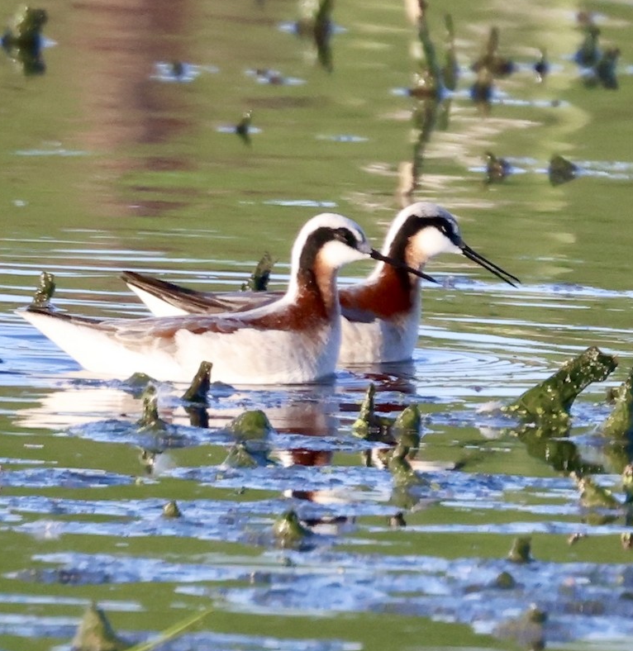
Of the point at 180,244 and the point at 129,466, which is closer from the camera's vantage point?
the point at 129,466

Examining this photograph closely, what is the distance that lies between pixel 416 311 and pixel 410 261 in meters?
0.83

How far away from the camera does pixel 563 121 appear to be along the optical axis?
65.7 ft

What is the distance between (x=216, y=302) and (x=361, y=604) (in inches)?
187

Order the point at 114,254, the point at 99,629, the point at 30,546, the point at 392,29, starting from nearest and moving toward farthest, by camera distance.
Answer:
the point at 99,629 < the point at 30,546 < the point at 114,254 < the point at 392,29

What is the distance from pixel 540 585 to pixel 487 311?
6084 mm

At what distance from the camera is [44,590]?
299 inches

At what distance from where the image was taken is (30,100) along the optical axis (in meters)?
20.2

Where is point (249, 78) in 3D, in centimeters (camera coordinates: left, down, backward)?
(59, -220, -2138)

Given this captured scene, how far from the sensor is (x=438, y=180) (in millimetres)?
17535

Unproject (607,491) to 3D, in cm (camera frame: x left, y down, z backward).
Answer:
(-109, 62, -903)

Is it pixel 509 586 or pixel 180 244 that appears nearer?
pixel 509 586

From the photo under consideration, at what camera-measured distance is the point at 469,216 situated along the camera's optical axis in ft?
52.9

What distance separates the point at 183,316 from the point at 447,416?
156cm

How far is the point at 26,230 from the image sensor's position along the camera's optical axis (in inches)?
583

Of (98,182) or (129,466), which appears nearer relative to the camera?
(129,466)

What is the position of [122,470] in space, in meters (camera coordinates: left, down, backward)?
(0.75, 0.56, -9.32)

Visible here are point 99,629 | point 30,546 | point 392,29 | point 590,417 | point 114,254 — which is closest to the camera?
point 99,629

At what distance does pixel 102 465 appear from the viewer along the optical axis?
30.9ft

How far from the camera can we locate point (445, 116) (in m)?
20.2

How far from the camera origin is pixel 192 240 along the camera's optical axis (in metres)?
14.9

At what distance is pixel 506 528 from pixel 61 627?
2051mm

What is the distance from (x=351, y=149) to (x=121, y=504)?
33.0 feet
